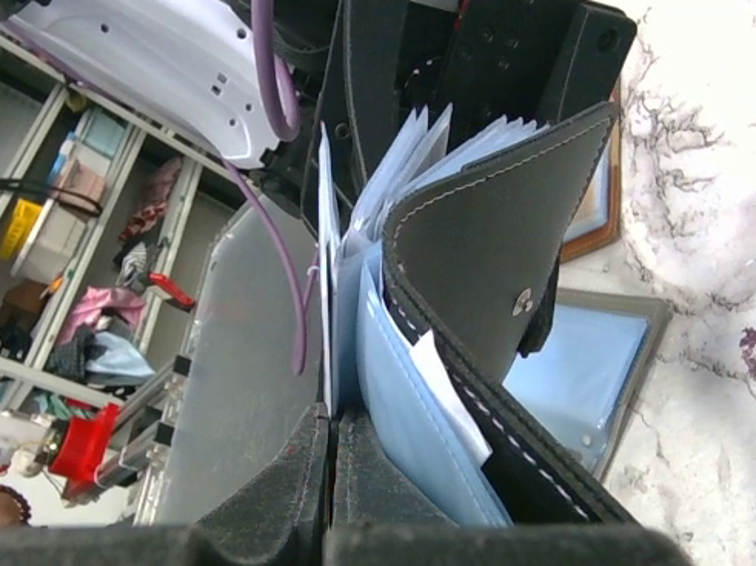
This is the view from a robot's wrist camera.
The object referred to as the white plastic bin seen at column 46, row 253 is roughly 28.8cm long.
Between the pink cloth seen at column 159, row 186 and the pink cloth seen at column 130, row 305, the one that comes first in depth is the pink cloth seen at column 130, row 305.
